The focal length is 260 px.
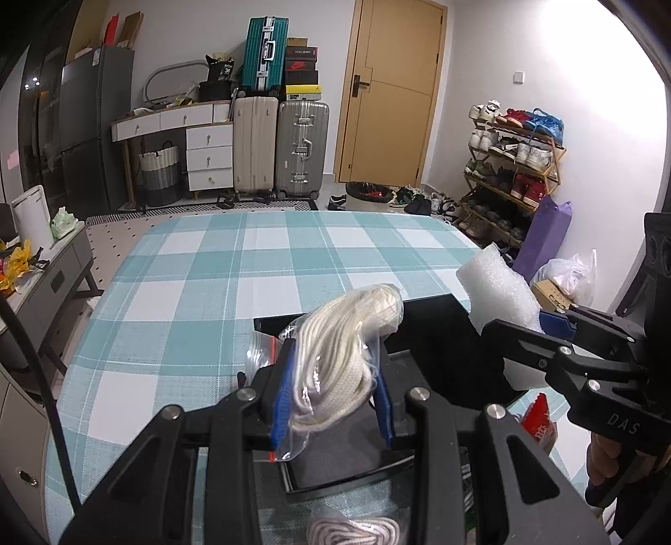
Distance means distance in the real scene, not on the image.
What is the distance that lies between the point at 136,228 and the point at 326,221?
1569 millimetres

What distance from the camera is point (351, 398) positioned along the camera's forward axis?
8.9 centimetres

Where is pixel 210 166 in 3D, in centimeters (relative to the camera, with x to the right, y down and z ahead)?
(-87.4, -79.9, 154.9)

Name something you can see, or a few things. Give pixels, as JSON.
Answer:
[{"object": "bagged rope", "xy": [348, 336]}]

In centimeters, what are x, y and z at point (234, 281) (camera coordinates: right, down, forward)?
(-12.9, 0.4, 31.7)

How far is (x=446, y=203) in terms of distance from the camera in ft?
6.175

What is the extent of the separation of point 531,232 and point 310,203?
1.462 m

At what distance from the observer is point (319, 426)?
0.297 feet

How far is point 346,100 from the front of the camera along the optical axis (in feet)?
6.070

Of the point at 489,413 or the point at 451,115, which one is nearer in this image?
the point at 489,413

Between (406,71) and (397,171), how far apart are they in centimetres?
105.5

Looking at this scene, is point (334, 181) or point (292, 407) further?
point (334, 181)

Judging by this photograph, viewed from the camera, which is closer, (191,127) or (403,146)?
(191,127)

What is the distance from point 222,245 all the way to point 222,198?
5.023ft

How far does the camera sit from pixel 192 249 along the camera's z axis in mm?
366

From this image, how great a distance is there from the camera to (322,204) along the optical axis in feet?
5.889

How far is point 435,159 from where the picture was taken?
2.241 m

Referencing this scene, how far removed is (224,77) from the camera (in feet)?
4.011
